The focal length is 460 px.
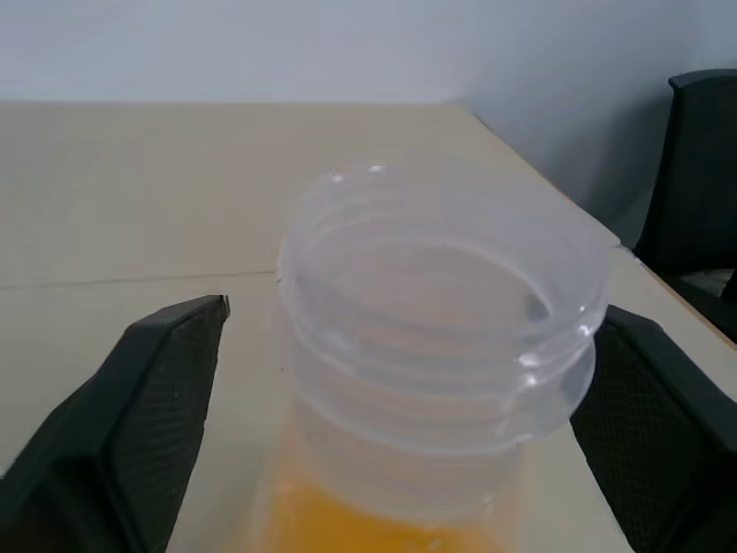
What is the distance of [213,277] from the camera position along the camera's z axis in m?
0.285

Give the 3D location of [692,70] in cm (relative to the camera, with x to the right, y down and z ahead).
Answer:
(59.2, -36.9, 80.5)

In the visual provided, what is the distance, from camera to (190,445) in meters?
0.079

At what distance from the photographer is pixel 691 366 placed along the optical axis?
0.223 feet

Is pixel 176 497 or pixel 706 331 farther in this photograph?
pixel 706 331

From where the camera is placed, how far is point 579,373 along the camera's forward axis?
0.257 feet

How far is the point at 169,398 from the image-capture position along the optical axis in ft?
0.228

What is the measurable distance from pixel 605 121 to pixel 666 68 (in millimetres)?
135

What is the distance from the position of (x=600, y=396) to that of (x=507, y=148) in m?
0.560

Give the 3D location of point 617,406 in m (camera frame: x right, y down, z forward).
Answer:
(0.041, 0.021, 0.073)

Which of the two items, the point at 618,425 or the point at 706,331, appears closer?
the point at 618,425

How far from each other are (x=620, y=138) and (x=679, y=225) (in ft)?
0.617

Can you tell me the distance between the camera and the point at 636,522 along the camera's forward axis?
0.070 metres

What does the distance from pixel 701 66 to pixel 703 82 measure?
93mm

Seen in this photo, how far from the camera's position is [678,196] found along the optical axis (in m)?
0.783

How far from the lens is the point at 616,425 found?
7.3 centimetres
